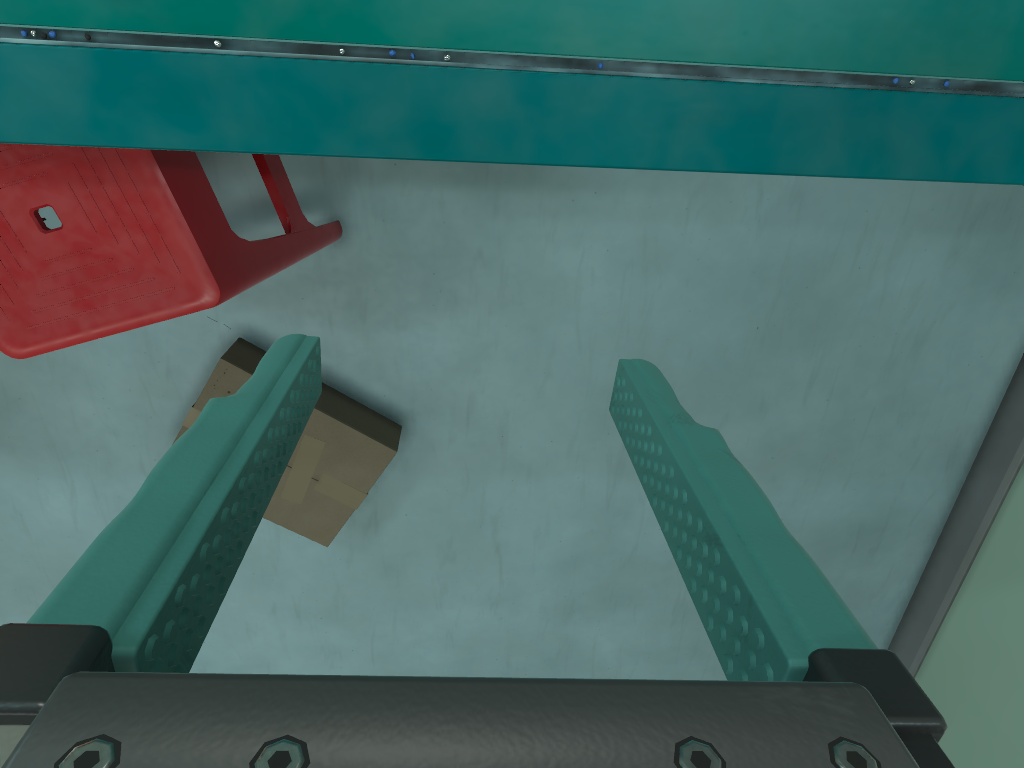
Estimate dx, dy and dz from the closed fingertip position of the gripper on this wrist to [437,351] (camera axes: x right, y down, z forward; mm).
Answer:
(-144, -65, 1089)

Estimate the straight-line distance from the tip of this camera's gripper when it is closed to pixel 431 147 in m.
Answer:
0.22

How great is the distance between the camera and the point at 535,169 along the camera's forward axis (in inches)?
43.67

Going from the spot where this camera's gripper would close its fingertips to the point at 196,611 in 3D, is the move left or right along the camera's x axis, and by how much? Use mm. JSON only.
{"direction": "left", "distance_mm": 34}

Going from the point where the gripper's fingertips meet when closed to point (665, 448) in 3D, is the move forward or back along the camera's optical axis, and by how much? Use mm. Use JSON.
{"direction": "back", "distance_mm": 39}

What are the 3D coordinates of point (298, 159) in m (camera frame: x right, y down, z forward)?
(-0.381, -0.401, 1.075)

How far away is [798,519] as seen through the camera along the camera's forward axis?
1529 millimetres

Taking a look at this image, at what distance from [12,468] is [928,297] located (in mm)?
2008

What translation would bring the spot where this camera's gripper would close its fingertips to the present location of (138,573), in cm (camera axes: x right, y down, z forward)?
(-3.8, 2.8, -8.8)

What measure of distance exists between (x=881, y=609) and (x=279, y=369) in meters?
2.01

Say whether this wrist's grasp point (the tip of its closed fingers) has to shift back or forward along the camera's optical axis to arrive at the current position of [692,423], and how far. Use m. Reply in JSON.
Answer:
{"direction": "back", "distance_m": 0.032}

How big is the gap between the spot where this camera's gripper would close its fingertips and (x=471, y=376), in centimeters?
112.3

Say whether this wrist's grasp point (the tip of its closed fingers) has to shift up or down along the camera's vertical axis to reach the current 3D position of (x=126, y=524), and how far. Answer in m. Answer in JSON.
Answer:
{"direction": "down", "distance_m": 0.023}

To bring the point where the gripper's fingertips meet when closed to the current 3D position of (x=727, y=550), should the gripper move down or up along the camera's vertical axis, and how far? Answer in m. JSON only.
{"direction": "down", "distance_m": 0.030}

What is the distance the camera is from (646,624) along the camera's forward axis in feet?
5.45

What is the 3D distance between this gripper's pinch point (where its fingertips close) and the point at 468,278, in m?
1.05

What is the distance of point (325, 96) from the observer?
32.3 centimetres

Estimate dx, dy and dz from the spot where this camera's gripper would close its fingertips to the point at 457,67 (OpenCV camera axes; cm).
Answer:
(-1.8, -16.7, 15.4)

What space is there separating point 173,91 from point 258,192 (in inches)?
33.46

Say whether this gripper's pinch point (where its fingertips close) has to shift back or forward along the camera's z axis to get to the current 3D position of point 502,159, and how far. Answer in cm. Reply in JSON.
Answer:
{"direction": "forward", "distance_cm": 17.5}
